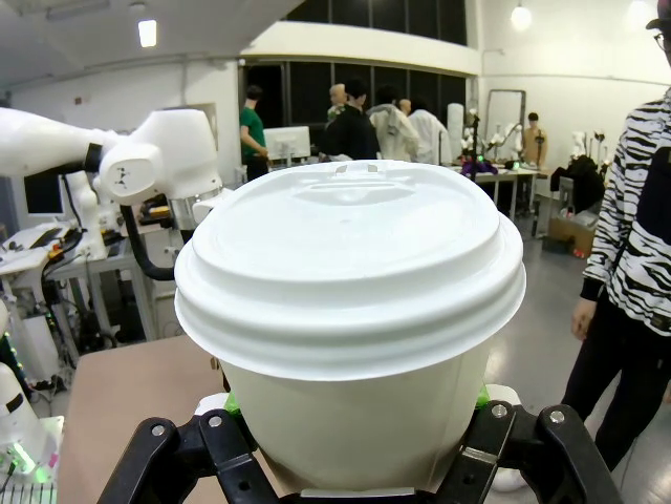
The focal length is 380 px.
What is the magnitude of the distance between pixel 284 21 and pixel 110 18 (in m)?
3.850

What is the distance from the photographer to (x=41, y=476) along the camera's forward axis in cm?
58.2

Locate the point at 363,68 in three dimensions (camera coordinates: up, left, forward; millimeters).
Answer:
(3844, -555, 6981)

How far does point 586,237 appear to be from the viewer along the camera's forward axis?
3824mm

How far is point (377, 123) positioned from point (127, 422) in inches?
126.50

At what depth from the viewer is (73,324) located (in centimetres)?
218.3

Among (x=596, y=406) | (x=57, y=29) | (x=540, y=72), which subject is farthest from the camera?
(x=540, y=72)

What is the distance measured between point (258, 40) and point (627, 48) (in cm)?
642.0

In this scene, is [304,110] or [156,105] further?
[304,110]

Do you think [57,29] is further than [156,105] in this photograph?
No

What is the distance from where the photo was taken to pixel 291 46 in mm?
6069

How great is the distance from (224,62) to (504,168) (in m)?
4.928

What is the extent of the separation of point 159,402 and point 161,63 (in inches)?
254.37

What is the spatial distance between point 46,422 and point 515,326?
2806 millimetres

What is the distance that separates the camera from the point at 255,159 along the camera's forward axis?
4.284 m

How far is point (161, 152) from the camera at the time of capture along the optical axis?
0.456 meters

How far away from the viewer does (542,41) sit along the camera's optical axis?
5903 mm

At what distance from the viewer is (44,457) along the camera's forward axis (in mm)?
626

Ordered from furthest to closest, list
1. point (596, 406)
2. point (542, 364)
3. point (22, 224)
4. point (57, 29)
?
point (22, 224) > point (57, 29) > point (542, 364) > point (596, 406)

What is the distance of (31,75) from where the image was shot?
3896mm

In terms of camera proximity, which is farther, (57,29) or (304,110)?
(304,110)

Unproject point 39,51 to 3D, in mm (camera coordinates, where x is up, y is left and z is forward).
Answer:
(2449, 3476, 2986)

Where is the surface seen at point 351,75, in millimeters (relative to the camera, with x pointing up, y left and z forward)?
(3659, -319, 6921)
